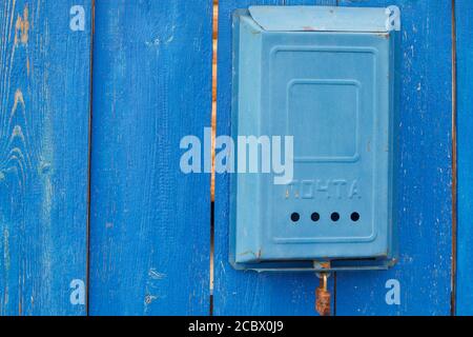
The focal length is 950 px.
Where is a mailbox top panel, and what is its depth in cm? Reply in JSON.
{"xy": [323, 18], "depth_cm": 136.8}
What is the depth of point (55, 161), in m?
1.413
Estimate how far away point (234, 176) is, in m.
1.420
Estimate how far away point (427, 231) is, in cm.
145.7
